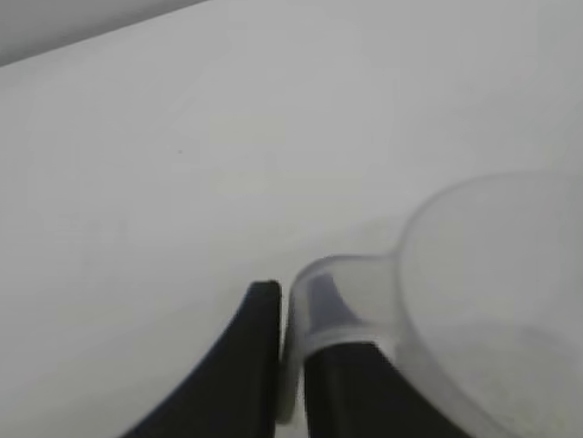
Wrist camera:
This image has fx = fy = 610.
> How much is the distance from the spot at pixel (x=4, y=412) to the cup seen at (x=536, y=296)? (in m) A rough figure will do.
about 0.19 metres
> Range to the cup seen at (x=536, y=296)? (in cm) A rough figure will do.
about 21 centimetres
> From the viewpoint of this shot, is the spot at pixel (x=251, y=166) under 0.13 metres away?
no
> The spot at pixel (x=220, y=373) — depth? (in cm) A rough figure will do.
about 9 centimetres
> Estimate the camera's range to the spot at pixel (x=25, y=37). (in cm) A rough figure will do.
about 34 centimetres
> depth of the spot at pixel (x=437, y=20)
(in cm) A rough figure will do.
about 30 centimetres
